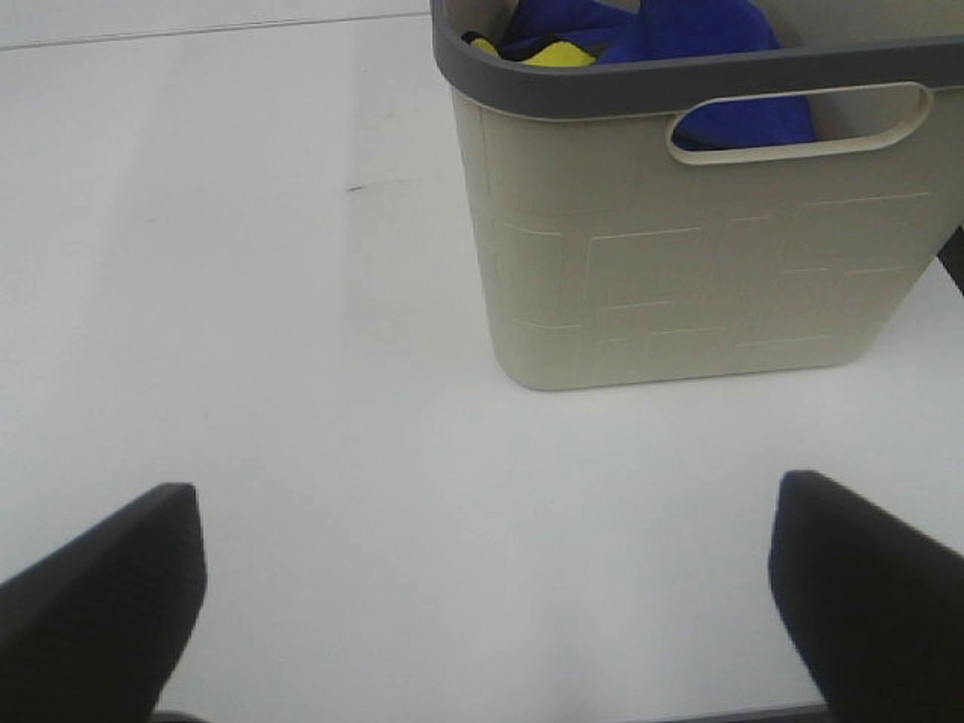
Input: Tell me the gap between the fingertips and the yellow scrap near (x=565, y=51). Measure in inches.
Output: around 17.6 in
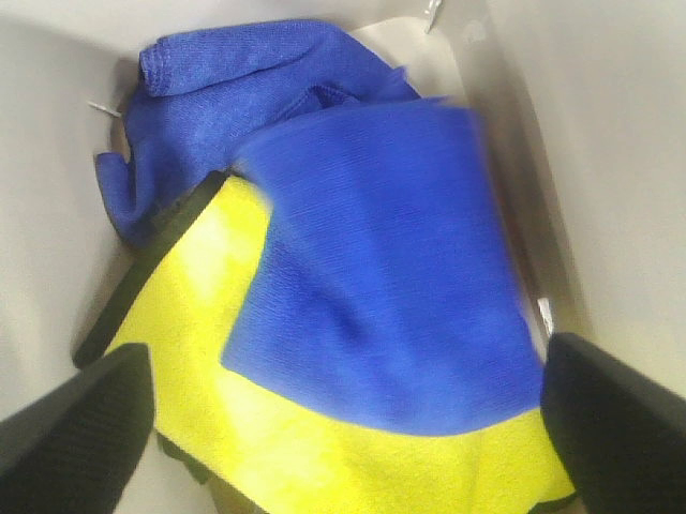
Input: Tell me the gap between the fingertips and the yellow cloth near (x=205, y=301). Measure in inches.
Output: around 6.3 in
